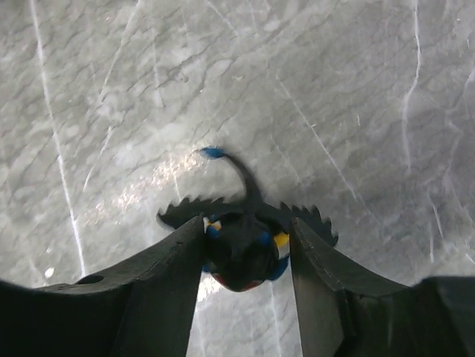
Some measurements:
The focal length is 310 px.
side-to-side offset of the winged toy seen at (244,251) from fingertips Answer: Left: 1 millimetre.
